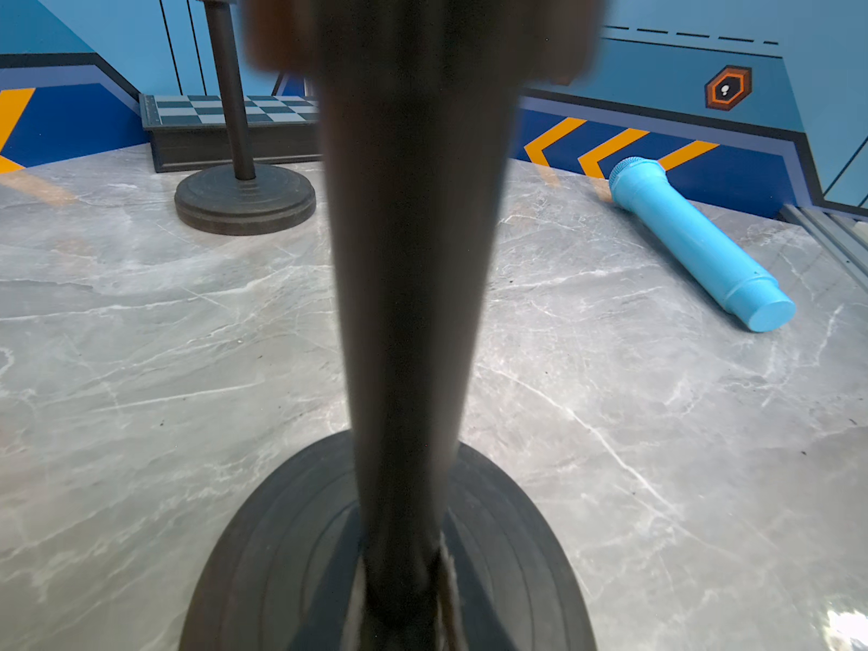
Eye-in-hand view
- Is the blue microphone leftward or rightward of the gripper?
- Right
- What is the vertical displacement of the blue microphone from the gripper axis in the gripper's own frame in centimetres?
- Up by 1.0 cm
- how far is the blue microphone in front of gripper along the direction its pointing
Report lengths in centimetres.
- About 21.8 cm
